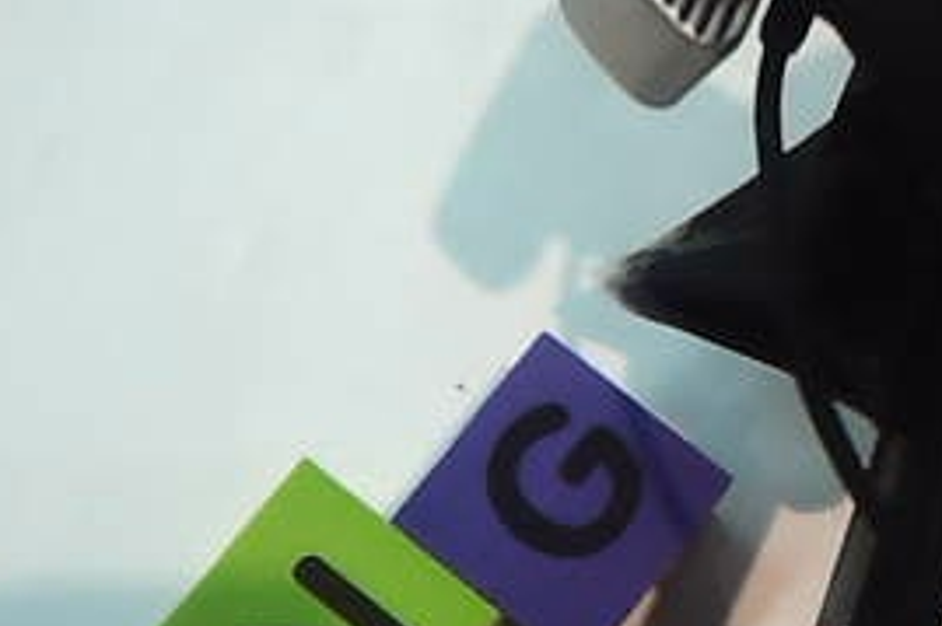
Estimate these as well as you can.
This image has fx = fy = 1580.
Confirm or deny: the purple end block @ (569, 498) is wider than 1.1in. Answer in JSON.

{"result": true}

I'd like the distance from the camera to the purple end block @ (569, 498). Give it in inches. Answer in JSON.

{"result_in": 12.5}

